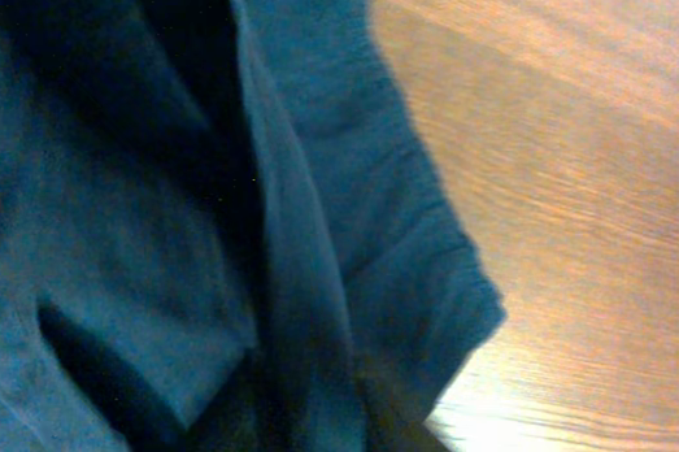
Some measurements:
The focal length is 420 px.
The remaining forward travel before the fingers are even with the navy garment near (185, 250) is 0.116m.
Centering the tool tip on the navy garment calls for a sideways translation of 0.064m to the left.
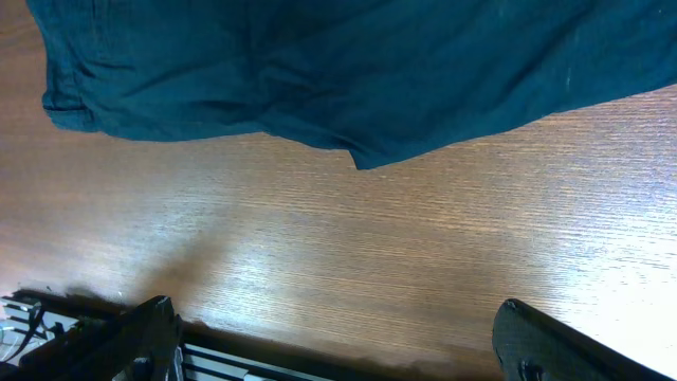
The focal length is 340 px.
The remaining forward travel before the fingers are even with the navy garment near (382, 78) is 0.172m.
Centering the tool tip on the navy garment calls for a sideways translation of 0.031m to the right.
